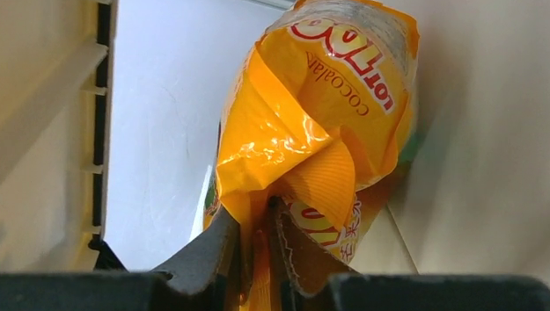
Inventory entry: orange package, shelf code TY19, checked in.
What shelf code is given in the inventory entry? The shelf code is TY19.
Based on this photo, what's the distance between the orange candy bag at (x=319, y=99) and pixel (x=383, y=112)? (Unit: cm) 2.5
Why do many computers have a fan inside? The fan moves air past the hot parts to keep them from overheating.
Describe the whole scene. A crinkled orange package with red and white lettering is at the dark gripper fingers at the bottom of the view. Pale, smooth surfaces surround it, and a cream-coloured structure with a dark slotted strip is on the left.
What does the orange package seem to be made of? Thin, shiny plastic film
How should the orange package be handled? Hold it gently but securely so that it doesn't tear or get its contents crushed.
